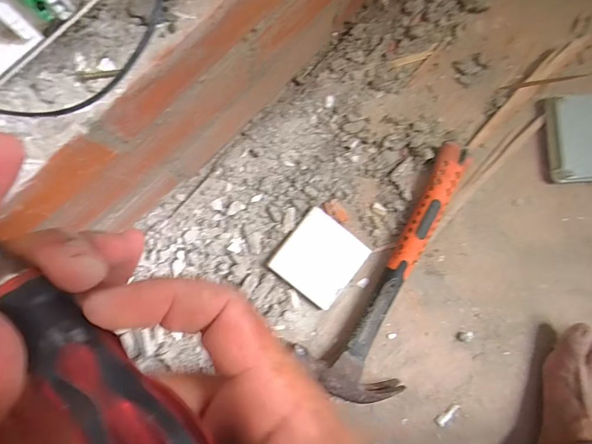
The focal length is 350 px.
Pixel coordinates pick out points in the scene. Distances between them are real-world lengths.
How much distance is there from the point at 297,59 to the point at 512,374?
442 mm

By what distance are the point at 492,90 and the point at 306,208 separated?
0.273 m

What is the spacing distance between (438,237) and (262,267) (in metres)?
0.209

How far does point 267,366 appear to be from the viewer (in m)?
0.107

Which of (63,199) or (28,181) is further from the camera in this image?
(63,199)

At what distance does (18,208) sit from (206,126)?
17.5 cm

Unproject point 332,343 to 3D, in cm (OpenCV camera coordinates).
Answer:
(4.2, 13.9, 39.6)

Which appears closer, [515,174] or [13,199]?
[13,199]

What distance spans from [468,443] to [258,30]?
484 millimetres

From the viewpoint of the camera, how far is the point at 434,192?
1.270 feet

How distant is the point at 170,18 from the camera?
20.0 centimetres

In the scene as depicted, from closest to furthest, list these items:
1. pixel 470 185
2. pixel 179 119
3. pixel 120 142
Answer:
pixel 120 142
pixel 179 119
pixel 470 185

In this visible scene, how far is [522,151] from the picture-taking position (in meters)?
0.414

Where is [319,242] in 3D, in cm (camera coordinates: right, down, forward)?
(2.7, 2.3, 39.1)

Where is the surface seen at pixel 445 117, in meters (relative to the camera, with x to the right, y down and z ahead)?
(0.182, -0.127, 0.419)

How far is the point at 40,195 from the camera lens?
0.692 ft

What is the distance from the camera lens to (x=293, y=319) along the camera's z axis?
0.392 metres

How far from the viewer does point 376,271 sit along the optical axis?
397mm

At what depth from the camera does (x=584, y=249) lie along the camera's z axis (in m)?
0.408

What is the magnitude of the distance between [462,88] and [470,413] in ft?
1.268

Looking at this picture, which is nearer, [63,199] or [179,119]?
[63,199]

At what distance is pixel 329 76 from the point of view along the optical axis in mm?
412

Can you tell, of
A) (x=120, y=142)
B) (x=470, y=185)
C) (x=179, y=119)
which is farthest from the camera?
(x=470, y=185)
